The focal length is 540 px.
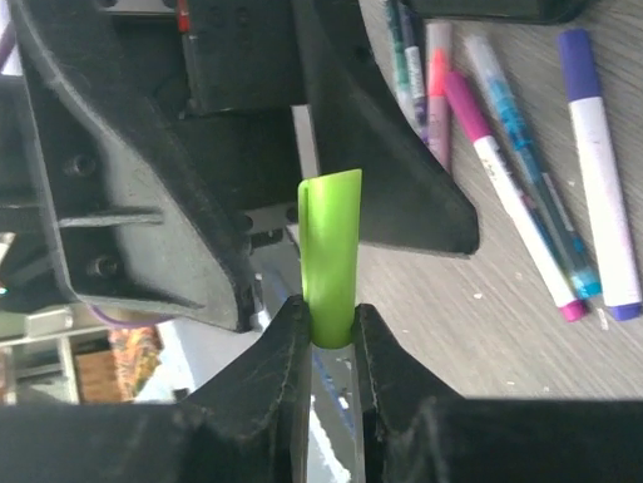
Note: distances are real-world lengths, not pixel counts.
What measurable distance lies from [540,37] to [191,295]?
206 mm

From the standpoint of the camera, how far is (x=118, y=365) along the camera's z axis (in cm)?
407.2

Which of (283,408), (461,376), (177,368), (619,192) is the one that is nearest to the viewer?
(283,408)

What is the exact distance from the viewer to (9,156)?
0.21 meters

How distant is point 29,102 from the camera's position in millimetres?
146

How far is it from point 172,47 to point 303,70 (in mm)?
44

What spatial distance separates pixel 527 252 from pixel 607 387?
2.81 inches

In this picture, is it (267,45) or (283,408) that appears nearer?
(283,408)

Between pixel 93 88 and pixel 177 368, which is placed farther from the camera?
pixel 177 368

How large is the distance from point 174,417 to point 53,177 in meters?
0.13

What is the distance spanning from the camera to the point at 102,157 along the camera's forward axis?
0.499 ft

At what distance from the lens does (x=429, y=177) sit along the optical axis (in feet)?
0.47

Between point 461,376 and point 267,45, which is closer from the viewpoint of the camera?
point 267,45

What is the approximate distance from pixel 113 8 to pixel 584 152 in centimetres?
18.3

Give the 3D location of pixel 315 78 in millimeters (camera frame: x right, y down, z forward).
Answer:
(-2, -54, 179)

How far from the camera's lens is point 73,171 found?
15.2cm

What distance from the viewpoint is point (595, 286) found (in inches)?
8.99

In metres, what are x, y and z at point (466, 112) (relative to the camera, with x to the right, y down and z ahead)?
(0.075, -0.067, 0.278)

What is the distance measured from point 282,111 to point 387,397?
138 mm

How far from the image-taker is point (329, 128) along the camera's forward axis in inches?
7.01

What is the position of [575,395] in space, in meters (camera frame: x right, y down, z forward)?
(0.119, 0.072, 0.248)

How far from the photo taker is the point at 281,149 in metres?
0.20

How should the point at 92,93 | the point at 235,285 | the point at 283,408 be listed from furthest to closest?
the point at 92,93 > the point at 235,285 > the point at 283,408
